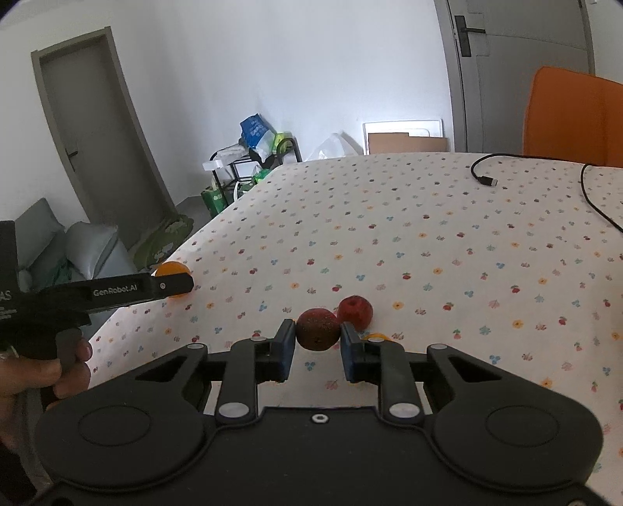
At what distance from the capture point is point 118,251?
4.195 ft

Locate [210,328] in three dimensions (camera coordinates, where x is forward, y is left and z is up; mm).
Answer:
(230, 92, -59)

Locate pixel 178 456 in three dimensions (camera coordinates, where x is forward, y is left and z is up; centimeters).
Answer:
(3.9, 2.5, -3.6)

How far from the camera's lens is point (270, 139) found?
1.73 metres

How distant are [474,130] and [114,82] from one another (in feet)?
8.95

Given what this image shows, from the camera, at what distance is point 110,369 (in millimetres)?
208

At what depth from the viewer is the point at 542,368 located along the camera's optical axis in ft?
0.42

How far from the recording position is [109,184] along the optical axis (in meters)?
1.92

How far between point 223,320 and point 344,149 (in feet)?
4.77

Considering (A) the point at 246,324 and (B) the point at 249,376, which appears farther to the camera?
(A) the point at 246,324

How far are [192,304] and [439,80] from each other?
1.58m

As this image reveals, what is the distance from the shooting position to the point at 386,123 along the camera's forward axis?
4.937 feet

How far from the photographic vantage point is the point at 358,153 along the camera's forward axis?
1681mm

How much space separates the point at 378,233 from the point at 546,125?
18.76 inches

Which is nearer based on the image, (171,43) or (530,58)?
(530,58)

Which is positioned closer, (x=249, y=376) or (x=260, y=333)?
(x=249, y=376)

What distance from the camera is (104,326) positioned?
10.30 inches
